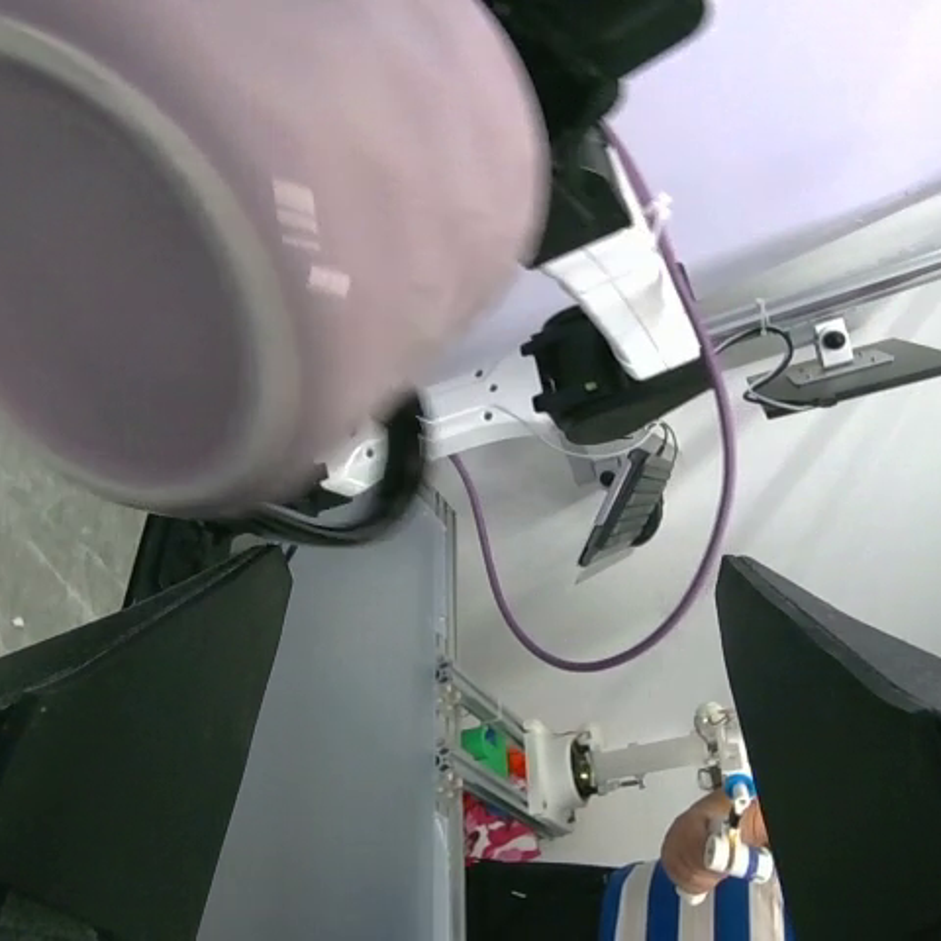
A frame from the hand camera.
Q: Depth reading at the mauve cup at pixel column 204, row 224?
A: 9.3 centimetres
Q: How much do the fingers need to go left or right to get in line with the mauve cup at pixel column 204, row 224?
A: 3.4 centimetres left
